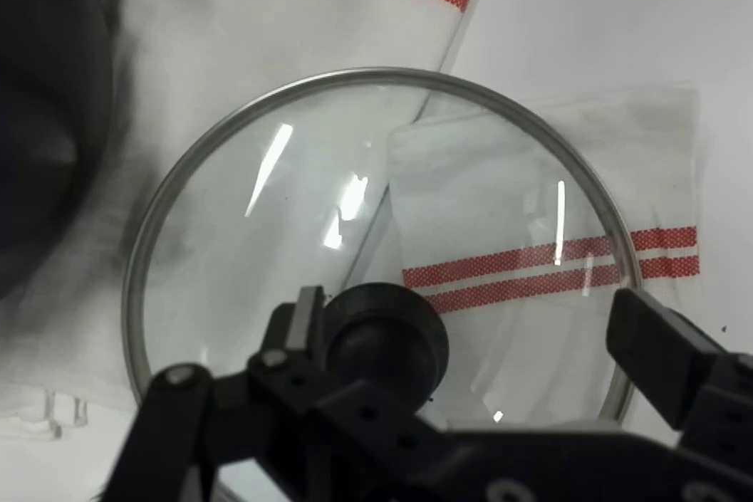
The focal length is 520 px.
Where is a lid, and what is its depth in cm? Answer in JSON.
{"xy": [382, 175], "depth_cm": 25.0}
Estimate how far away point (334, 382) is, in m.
0.107
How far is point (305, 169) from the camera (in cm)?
25.0
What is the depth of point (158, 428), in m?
0.093
